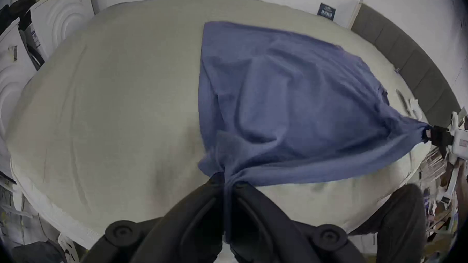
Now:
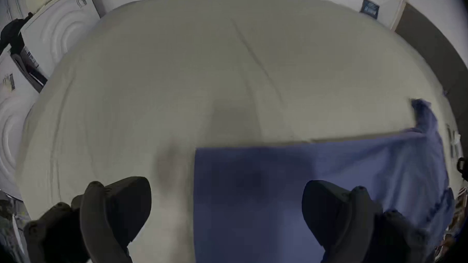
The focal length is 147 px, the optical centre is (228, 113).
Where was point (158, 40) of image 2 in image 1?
[159, 25]
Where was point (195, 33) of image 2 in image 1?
[183, 22]
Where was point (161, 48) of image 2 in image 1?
[162, 28]
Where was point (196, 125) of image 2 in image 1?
[185, 52]
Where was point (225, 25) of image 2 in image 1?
[201, 19]
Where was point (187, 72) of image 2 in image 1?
[180, 37]
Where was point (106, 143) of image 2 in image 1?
[131, 64]
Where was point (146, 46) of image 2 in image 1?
[151, 28]
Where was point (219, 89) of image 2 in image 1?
[197, 42]
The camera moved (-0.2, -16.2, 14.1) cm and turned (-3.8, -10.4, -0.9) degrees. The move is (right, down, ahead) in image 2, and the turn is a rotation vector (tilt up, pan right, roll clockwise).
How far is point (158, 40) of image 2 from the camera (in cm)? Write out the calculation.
Match in image 1: (159, 25)
Lens distortion: too large to triangulate
Estimated depth: about 25.4 cm
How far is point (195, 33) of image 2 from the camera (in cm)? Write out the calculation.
Match in image 1: (183, 22)
Lens distortion: too large to triangulate
Estimated depth: about 25.4 cm
